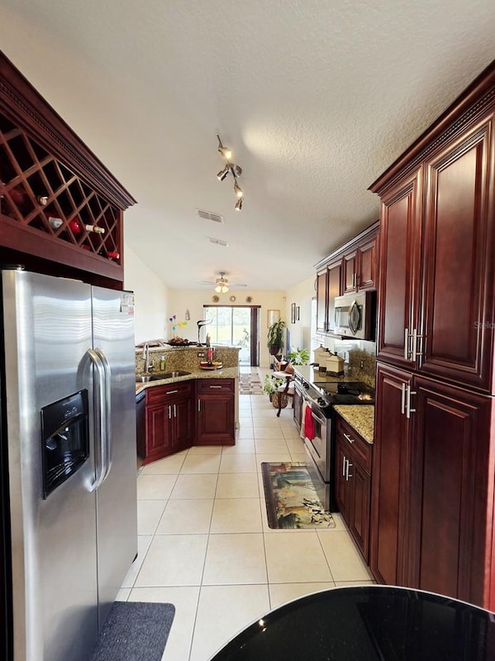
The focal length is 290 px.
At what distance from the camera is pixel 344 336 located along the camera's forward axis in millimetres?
3244

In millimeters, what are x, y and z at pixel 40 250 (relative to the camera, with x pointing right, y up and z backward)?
(-847, 331, -1187)

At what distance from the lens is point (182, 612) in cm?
166

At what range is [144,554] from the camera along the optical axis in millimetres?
2077

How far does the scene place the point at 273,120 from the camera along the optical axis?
1.60 meters

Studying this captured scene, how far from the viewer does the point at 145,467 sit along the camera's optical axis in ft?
10.7

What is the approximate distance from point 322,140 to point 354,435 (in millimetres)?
1944

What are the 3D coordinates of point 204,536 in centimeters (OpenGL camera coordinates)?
(-32, -157, -224)

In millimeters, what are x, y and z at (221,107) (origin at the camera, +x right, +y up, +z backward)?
(-138, 1220, -1552)

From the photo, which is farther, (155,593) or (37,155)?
(155,593)

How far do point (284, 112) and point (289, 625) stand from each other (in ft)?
6.71

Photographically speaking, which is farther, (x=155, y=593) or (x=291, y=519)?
(x=291, y=519)

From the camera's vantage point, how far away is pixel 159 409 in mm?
3364

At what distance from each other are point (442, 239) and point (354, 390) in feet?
6.61

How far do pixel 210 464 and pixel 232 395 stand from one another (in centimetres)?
84

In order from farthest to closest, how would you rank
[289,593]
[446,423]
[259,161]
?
[259,161]
[289,593]
[446,423]

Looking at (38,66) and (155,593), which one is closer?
(38,66)

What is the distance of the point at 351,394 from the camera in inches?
109

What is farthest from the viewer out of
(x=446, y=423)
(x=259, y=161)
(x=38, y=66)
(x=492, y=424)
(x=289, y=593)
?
(x=259, y=161)

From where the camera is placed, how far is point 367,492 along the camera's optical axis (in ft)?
6.12

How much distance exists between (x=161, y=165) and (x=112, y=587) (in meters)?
2.86

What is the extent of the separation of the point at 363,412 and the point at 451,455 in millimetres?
1182

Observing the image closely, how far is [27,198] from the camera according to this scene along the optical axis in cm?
117
